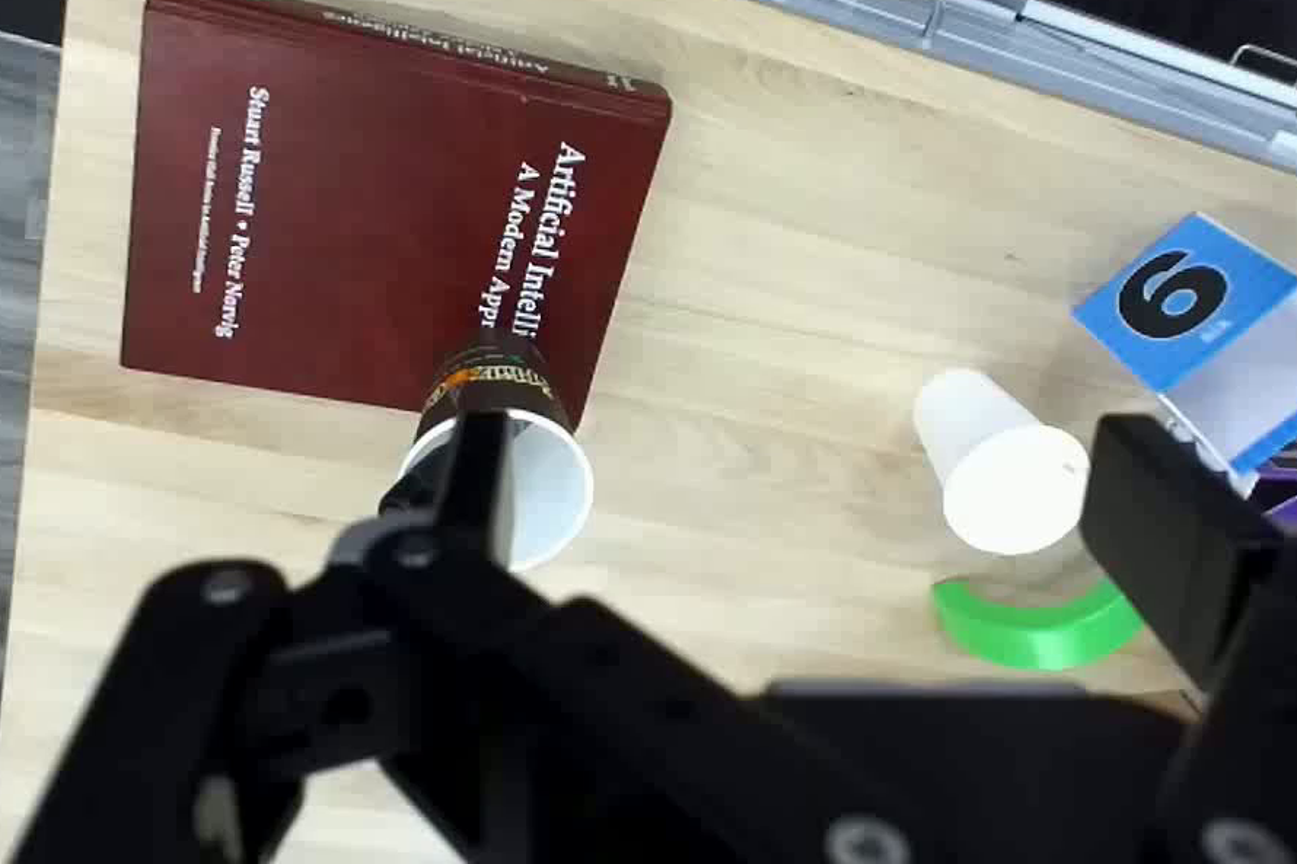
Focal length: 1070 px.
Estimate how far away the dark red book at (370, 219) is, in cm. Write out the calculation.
True size ≈ 23.9 cm
Opposite edges: (136, 165), (621, 278)
Size in pixels = √((621 - 136)² + (278 - 165)²) = 498 px
Depth = focal length × true size / size in pixels = 1070 × 23.9 / 498 = 51.4 cm
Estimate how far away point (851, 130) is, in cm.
57.0
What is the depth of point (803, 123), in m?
0.565
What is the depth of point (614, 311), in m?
0.605
